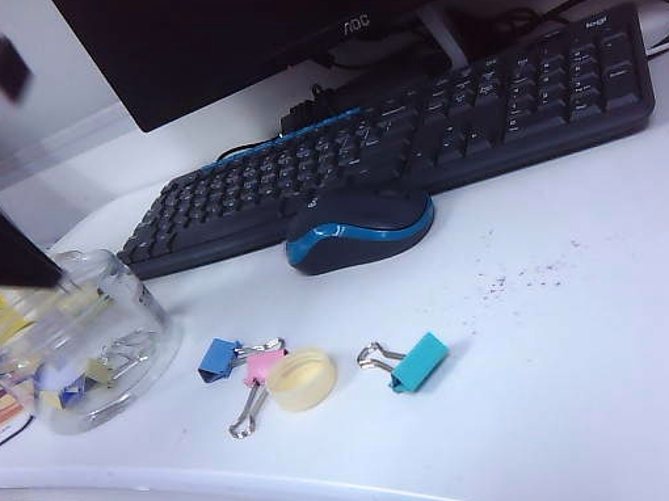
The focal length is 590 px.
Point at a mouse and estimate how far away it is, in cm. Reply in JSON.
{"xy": [349, 226], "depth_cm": 34.6}
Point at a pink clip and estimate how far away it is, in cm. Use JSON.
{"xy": [261, 361], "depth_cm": 30.9}
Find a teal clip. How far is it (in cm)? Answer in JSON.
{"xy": [419, 363], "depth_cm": 24.9}
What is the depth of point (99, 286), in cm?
36.1
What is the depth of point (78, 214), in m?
0.875
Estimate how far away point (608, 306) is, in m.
0.240
